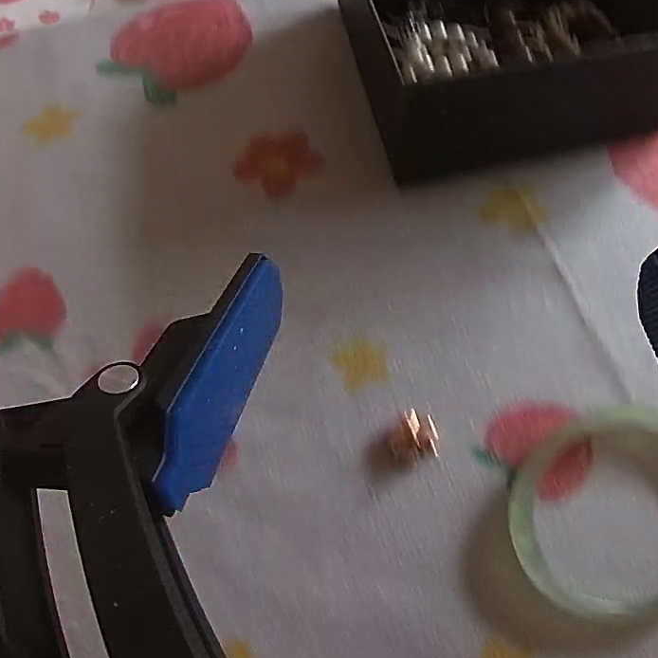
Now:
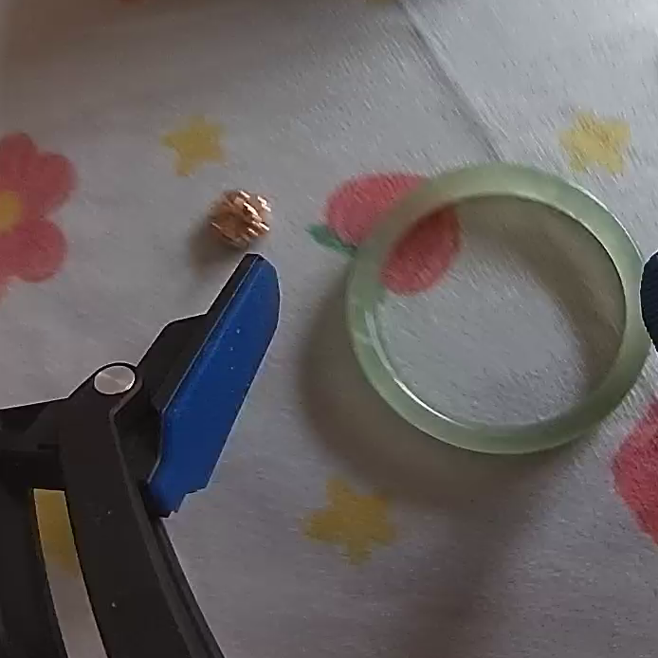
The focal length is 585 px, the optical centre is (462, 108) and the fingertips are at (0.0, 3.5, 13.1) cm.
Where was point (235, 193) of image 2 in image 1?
[406, 416]
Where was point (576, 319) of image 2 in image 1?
out of view
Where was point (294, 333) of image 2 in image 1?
[461, 533]
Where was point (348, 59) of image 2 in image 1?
[496, 290]
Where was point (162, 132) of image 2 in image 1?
[327, 347]
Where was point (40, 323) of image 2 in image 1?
[211, 512]
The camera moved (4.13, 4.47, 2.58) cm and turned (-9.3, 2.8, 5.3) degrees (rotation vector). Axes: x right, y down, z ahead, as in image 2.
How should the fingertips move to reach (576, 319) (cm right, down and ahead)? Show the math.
In image 1: out of view, so can't triangulate
Depth by eye: about 13.2 cm
Right of the camera: about 2.8 cm
Down from the camera: about 5.1 cm
From the fingertips = (right, down, depth) - fingertips = (2.8, 5.1, 13.2) - (0.0, 3.5, 13.1) = (2.8, 1.6, 0.1) cm
Is that point where the fingertips would close? maybe
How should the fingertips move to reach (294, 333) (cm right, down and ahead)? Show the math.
In image 1: (461, 533)
Lens distortion: too large to triangulate
Depth by eye: about 12.4 cm
Right of the camera: about -3.9 cm
Down from the camera: about 5.2 cm
From the fingertips = (right, down, depth) - fingertips = (-3.9, 5.2, 12.4) - (0.0, 3.5, 13.1) = (-3.9, 1.7, -0.7) cm
Is that point where the fingertips would close? maybe
